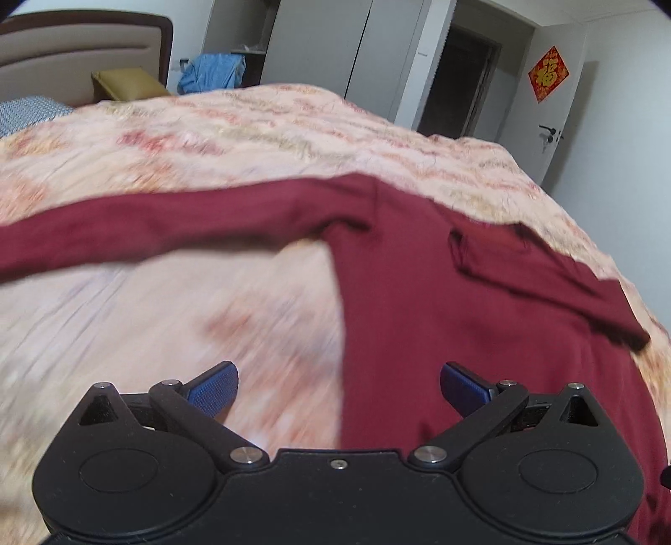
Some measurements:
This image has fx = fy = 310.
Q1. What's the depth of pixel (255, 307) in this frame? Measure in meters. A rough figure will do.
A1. About 0.19 m

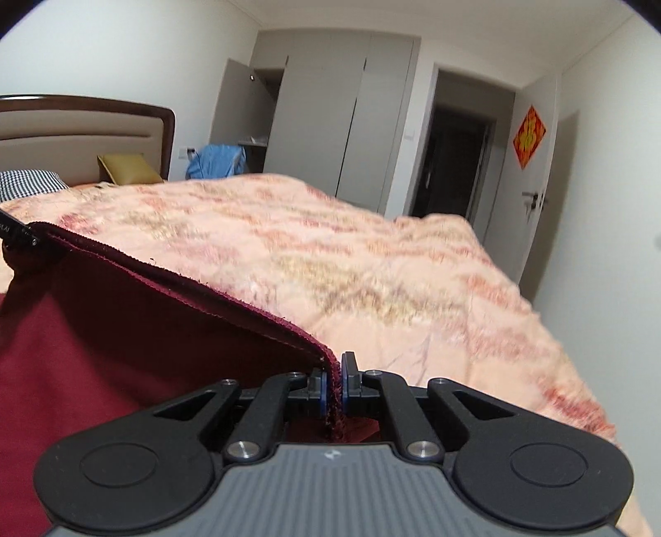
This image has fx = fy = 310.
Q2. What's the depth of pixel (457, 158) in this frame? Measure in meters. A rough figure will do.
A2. About 3.70 m

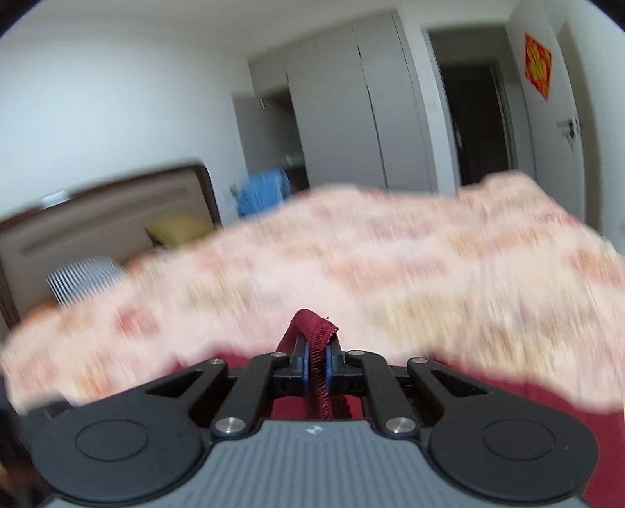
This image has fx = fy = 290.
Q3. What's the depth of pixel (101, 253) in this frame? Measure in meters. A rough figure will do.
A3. About 1.35 m

